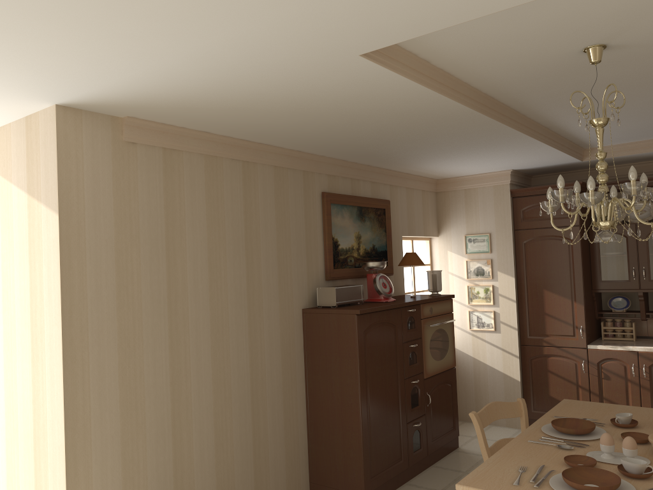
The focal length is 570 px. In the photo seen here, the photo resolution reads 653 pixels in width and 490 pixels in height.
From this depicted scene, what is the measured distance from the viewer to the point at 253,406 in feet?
12.1

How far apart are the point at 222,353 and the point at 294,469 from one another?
1109 mm

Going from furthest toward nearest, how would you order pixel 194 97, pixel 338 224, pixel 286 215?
pixel 338 224 > pixel 286 215 > pixel 194 97

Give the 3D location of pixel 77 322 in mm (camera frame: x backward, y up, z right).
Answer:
(-2776, -380, -1222)

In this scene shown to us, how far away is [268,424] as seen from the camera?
12.4ft

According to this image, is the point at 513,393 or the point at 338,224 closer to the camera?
the point at 338,224

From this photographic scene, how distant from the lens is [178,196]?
3.30m

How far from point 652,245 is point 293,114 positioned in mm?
3731

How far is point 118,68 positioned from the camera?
2307 mm

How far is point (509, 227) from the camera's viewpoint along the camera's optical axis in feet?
18.1

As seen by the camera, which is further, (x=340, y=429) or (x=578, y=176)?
(x=578, y=176)

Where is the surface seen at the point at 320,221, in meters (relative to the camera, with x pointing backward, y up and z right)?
(-4.36, 0.18, -0.05)

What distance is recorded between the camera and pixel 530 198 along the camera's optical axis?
5.41 meters

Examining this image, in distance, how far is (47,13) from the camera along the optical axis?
5.88ft

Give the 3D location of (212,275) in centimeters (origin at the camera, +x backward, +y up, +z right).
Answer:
(-347, -19, -70)

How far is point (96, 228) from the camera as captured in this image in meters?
2.88

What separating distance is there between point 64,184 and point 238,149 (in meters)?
1.21

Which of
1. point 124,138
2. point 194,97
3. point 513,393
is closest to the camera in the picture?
point 194,97

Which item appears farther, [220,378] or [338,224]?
[338,224]

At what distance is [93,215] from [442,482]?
10.2ft

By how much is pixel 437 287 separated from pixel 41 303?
319cm

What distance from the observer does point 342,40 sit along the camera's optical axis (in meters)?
2.12

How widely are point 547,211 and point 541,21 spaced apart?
0.86 m
